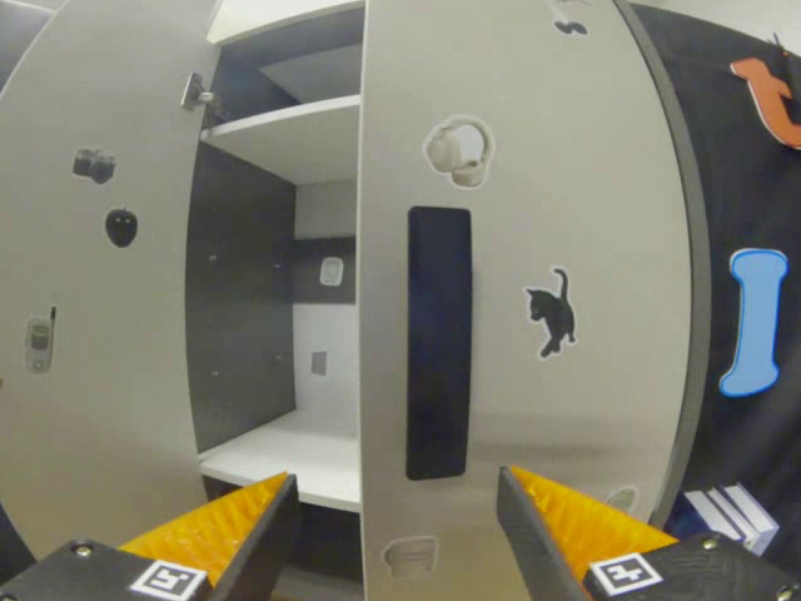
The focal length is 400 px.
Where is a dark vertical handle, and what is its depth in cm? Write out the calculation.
Position in the image: (438, 342)
Opposite edges: (407, 343), (471, 343)
Size in pixels = 471 − 407 = 64 px
True size ≈ 3.6 cm
Distance = focal length × true size / size in pixels = 400 × 3.6 / 64 = 22.5 cm
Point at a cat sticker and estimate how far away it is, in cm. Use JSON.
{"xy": [551, 312], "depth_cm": 22.8}
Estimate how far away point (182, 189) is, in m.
0.384
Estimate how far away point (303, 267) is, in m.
0.659
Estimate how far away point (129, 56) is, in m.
0.255
